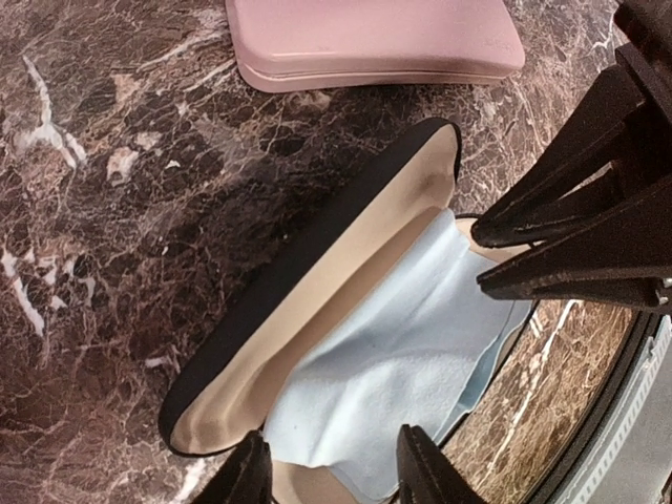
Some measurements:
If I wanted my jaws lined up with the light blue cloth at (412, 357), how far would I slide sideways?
right: 2.8 cm

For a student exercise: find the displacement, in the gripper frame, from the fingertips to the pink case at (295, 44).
left: 1.5 cm, then up: 11.1 cm, then forward: 8.4 cm

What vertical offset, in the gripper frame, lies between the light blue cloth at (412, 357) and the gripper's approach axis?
up: 0.2 cm

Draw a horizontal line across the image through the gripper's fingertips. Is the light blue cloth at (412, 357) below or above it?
above

